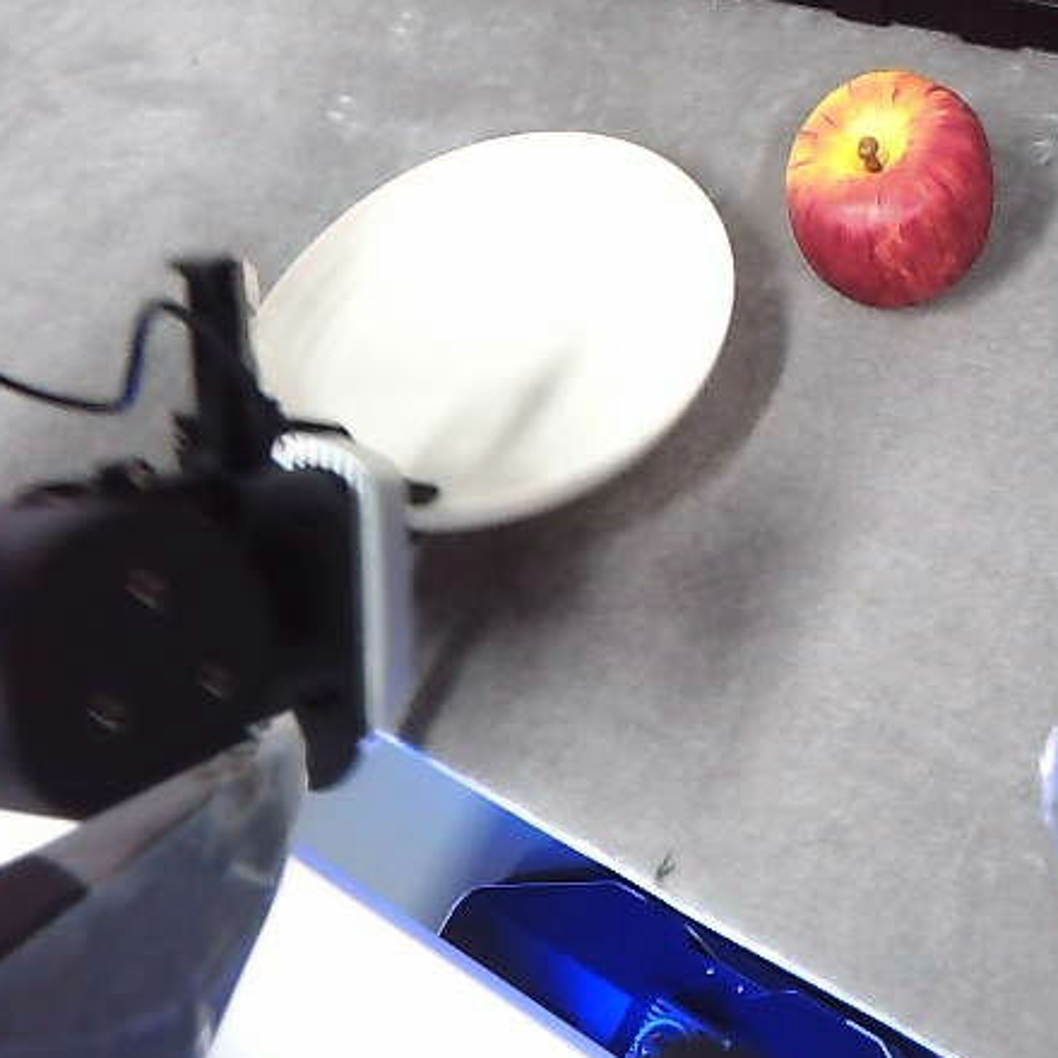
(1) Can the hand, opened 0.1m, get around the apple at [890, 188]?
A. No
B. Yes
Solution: B
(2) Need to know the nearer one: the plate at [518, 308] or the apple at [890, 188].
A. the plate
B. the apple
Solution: B
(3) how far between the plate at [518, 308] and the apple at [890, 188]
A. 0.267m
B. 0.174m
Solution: B
